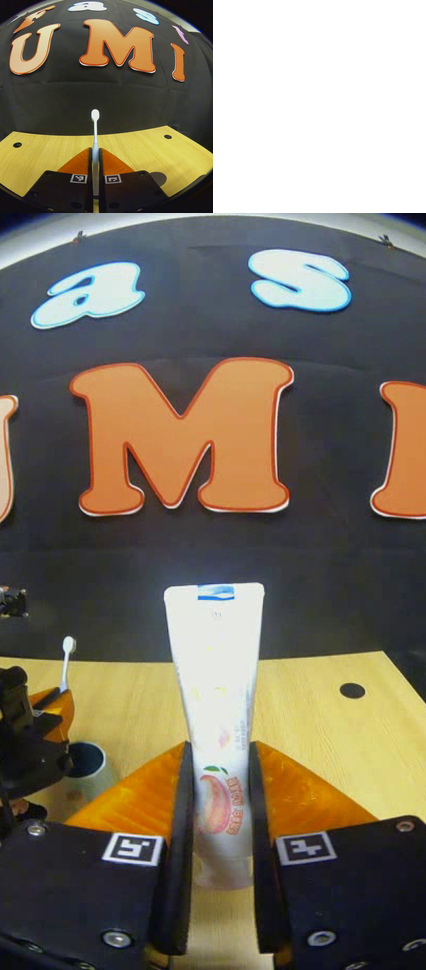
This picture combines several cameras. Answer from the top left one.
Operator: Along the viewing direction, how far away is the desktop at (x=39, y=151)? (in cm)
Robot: About 30.2 centimetres.
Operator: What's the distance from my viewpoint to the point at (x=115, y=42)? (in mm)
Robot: About 334 millimetres.
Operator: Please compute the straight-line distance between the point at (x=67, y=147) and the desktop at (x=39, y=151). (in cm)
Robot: About 14.1 centimetres.
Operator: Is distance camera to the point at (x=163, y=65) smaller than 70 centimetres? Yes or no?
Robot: Yes.
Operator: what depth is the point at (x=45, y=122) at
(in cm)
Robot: About 39.4 centimetres.
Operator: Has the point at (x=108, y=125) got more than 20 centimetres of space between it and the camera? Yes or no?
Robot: Yes.
